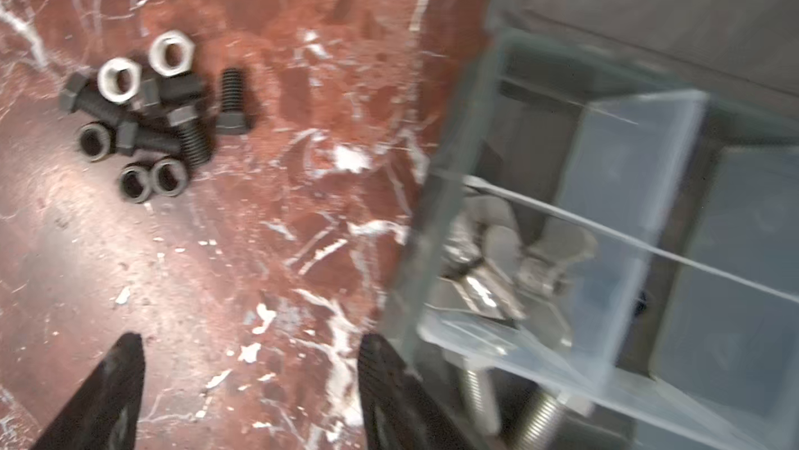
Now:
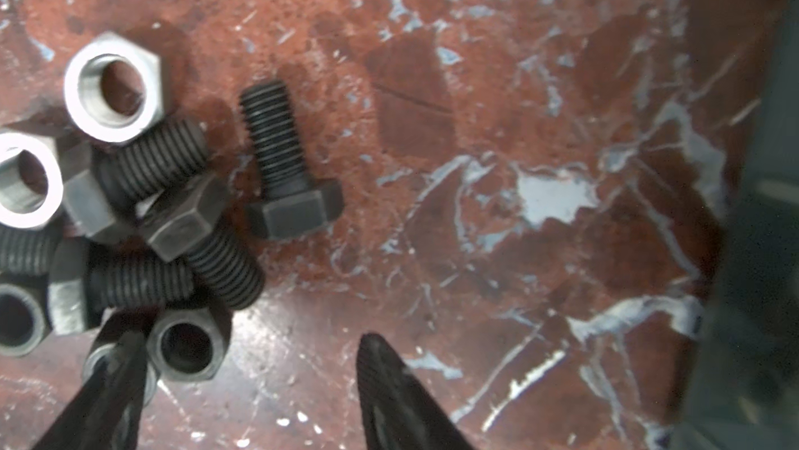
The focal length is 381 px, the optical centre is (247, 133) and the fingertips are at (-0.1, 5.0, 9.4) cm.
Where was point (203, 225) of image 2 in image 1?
[192, 114]
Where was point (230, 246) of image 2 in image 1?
[200, 133]
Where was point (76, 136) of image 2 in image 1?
[149, 69]
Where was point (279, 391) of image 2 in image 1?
[205, 225]
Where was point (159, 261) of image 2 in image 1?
[167, 132]
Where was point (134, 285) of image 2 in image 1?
[154, 139]
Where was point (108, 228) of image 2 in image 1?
[153, 106]
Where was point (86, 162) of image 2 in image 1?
[153, 77]
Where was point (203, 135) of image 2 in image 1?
[202, 86]
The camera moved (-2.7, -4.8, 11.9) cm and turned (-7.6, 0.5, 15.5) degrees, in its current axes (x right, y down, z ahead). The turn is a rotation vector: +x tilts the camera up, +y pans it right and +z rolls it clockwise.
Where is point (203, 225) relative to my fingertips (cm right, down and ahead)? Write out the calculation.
Same point in image 1: (192, 114)
Lens distortion: small
Corrected for the turn = (192, 114) rotated by (7.6, -0.5, -15.5) degrees = (178, 79)
Shift in y = 79 - 225 = -146 px
Pixels from centre = 79 - 133 = -54 px
Depth = (focal length · move down - pixels from centre · move ahead) / shift = (381 · (-4.8) - (-54) · 11.9) / (-146) = (-1828.8 - (-642.6)) / (-146) = -1186.2 / (-146) = 8.1 cm
Right of the camera ≈ -0.9 cm
Down from the camera ≈ 1.8 cm
From the fingertips = (right, down, depth) - fingertips = (-0.9, 1.8, 8.1) - (-0.1, 5.0, 9.4) = (-0.8, -3.2, -1.3) cm
If I closed now, would that point be between the fingertips? no
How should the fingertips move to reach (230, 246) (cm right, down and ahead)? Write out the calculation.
Same point in image 1: (200, 133)
Lens distortion: small
Corrected for the turn = (200, 133) rotated by (7.6, -0.5, -15.5) degrees = (191, 96)
Shift in y = 96 - 246 = -150 px
Pixels from centre = 96 - 133 = -37 px
Depth = (focal length · move down - pixels from centre · move ahead) / shift = (381 · (-4.8) - (-37) · 11.9) / (-150) = (-1828.8 - (-440.3)) / (-150) = -1388.5 / (-150) = 9.3 cm
Right of the camera ≈ -0.4 cm
Down from the camera ≈ 2.6 cm
From the fingertips = (right, down, depth) - fingertips = (-0.4, 2.6, 9.3) - (-0.1, 5.0, 9.4) = (-0.3, -2.4, -0.1) cm
If I closed now, would that point be between the fingertips? no
